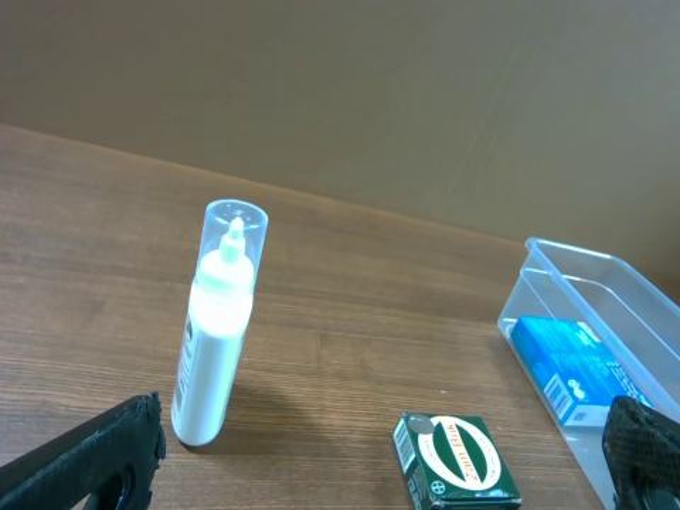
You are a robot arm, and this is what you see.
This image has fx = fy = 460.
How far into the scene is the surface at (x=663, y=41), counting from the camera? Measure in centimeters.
around 53.8 cm
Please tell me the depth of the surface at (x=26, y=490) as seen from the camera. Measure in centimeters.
around 6.6 cm
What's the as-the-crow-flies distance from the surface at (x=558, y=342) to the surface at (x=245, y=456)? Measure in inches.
around 11.2 in
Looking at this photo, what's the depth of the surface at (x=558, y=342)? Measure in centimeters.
around 39.7 cm
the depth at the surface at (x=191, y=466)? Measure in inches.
around 10.3 in
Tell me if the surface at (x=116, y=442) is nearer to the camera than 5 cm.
no
